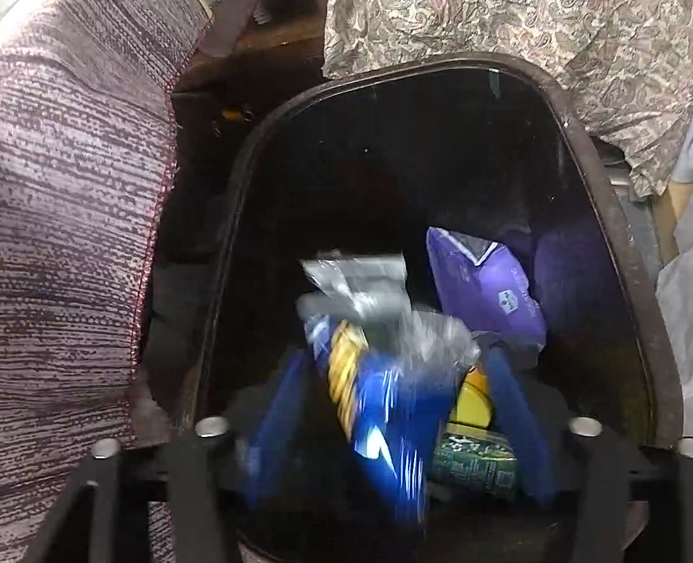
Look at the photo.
the spot at pixel [278, 332] depth from viewpoint: 25 cm
the spot at pixel [238, 418] distance from viewpoint: 8 cm
the spot at pixel [223, 75] rearward offset from the spot at pixel [653, 397]: 61 cm
nearest to cam (the spot at pixel [269, 264]|the spot at pixel [539, 128]): the spot at pixel [539, 128]
camera range to the spot at pixel [586, 194]: 15 cm
